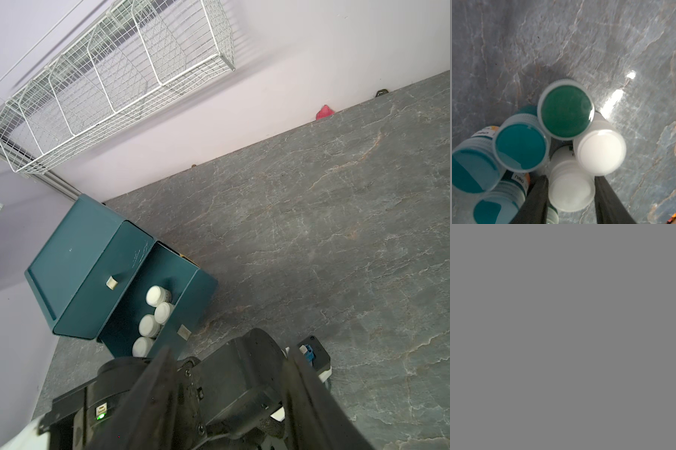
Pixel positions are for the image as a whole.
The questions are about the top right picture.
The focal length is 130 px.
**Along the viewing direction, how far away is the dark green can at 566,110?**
7.1 cm

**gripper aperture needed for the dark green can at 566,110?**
3.3 cm

